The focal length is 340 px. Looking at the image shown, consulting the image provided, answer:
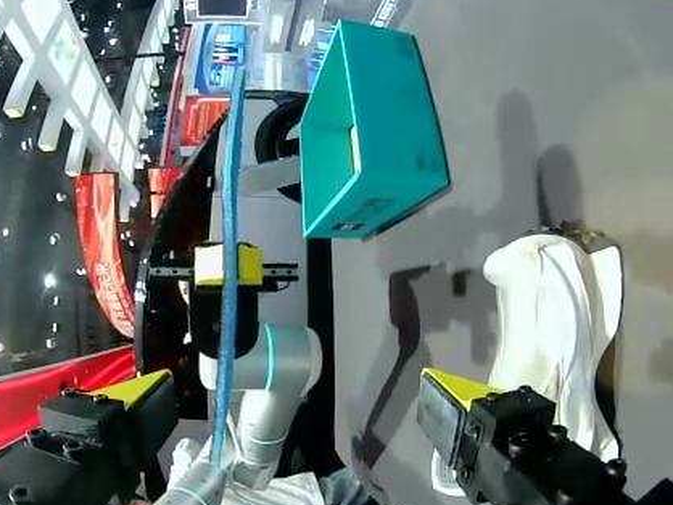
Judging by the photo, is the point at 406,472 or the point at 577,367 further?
the point at 406,472

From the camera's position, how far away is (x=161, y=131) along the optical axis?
6.17m

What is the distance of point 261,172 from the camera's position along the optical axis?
85.6cm

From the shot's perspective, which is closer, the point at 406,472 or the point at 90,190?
the point at 406,472

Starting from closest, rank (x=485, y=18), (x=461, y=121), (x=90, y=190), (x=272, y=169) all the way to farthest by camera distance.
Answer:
(x=485, y=18)
(x=461, y=121)
(x=272, y=169)
(x=90, y=190)

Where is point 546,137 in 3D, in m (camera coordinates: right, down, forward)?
(0.219, -0.116, 0.289)

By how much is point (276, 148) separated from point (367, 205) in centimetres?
248.9

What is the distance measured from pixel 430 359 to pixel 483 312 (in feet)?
0.49

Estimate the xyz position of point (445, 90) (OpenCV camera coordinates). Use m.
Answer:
(0.169, -0.241, 0.456)

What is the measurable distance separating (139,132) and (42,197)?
8.397 feet

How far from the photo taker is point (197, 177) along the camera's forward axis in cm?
265.9

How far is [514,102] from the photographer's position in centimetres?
32.7

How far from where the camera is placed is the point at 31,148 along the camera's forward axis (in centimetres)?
383.7

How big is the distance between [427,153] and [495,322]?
0.25 metres

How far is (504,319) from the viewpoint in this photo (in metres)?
0.25

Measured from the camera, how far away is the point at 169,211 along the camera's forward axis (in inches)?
98.77

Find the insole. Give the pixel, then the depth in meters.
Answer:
(553, 316), 0.199 meters

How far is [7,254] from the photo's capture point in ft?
11.39
